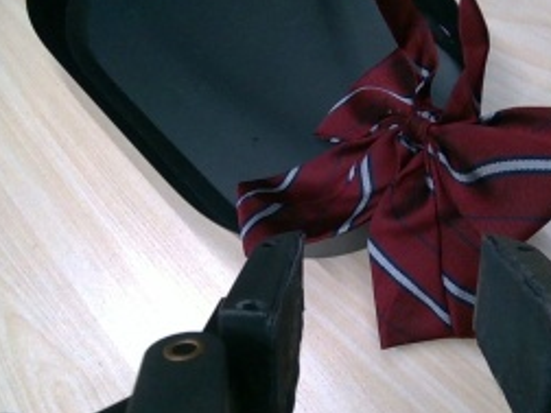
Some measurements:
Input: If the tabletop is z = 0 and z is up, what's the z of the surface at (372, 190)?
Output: 23 mm
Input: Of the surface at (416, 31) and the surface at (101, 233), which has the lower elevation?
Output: the surface at (101, 233)
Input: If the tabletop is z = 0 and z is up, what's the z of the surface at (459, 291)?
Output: 27 mm
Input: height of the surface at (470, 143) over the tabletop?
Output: 54 mm
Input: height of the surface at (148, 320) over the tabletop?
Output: 0 mm
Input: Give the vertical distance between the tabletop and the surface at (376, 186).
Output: 24 mm
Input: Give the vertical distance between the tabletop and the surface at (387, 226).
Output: 34 mm
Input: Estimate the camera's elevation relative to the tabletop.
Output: 209 mm
